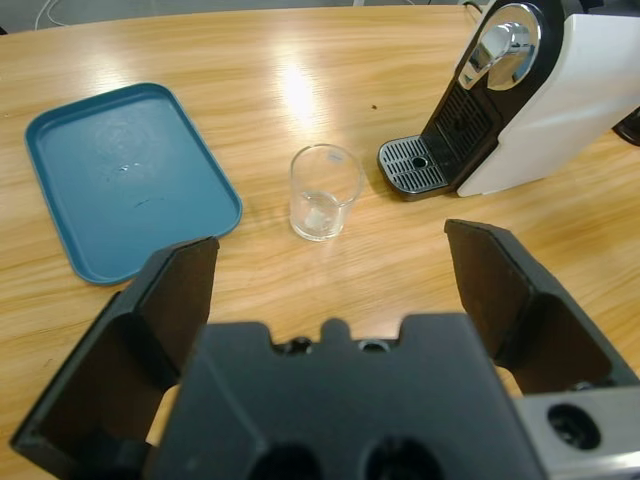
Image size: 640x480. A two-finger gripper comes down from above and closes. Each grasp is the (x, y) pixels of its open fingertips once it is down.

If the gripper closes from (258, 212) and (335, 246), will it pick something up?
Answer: No

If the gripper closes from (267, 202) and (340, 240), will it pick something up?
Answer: No

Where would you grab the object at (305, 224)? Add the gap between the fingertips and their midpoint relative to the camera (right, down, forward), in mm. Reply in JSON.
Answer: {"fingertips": [[281, 177], [366, 201]], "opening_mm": 90, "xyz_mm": [-2, -72, 306]}

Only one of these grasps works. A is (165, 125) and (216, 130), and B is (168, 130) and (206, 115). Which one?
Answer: B

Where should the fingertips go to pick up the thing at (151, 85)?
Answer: [[192, 151], [215, 143]]

